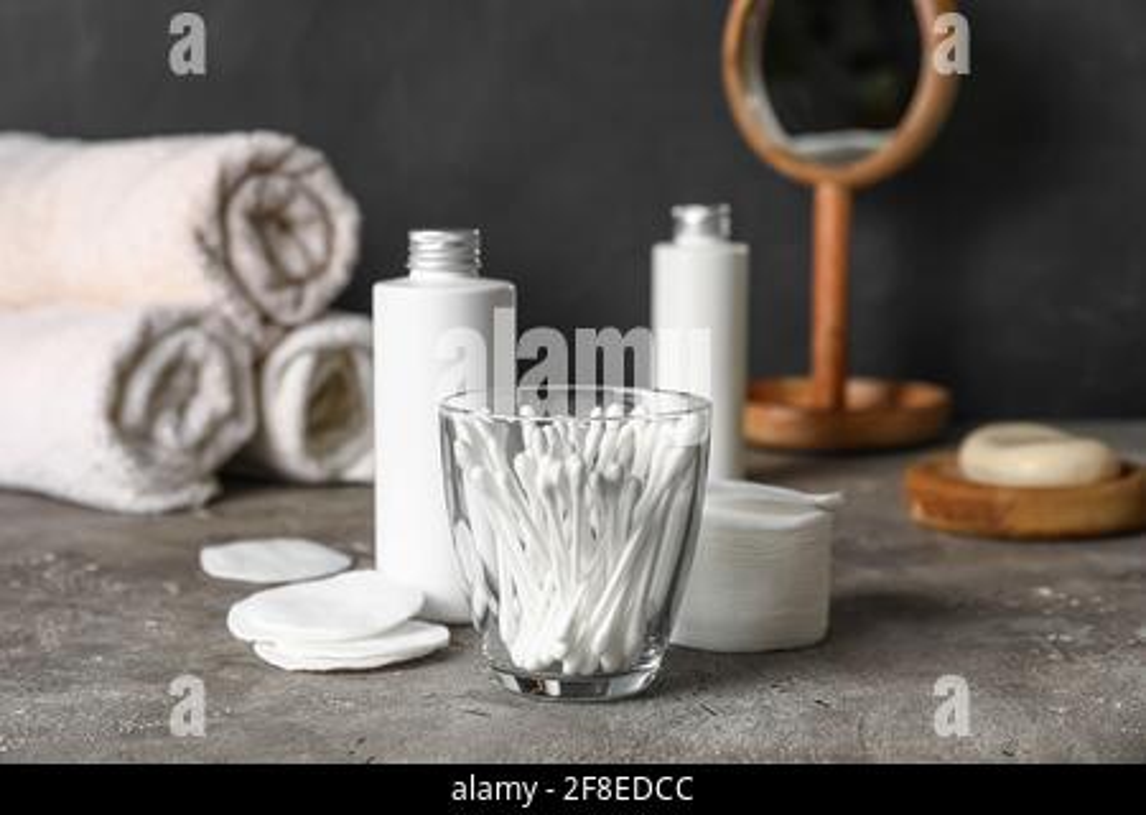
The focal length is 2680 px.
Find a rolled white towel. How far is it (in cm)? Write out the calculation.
Pixel: (317, 406)
Endpoints: (299, 480), (337, 314)
Span in the image = sqrt((337 - 299)**2 + (480 - 314)**2) = 170 px
Actual span ~ 7.1 cm
Depth = focal length * actual span / span in the image = 2680 * 7.1 / 170 = 111.9 cm
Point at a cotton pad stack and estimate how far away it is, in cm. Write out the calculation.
Pixel: (337, 625)
Endpoints: (227, 622), (446, 630)
Span in the image = sqrt((446 - 227)**2 + (630 - 622)**2) = 219 px
Actual span ~ 6.8 cm
Depth = focal length * actual span / span in the image = 2680 * 6.8 / 219 = 83.2 cm
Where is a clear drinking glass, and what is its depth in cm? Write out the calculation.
Pixel: (574, 528)
Endpoints: (574, 388), (576, 699)
Span in the image = sqrt((576 - 574)**2 + (699 - 388)**2) = 311 px
Actual span ~ 9.1 cm
Depth = focal length * actual span / span in the image = 2680 * 9.1 / 311 = 78.4 cm
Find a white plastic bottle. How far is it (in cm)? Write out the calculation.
Pixel: (411, 388)
Endpoints: (426, 617), (452, 230)
Span in the image = sqrt((452 - 426)**2 + (617 - 230)**2) = 388 px
Actual span ~ 12.6 cm
Depth = focal length * actual span / span in the image = 2680 * 12.6 / 388 = 87.0 cm
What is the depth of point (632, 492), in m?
0.78
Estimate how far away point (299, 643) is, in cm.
82.6
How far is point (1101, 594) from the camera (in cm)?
92.9
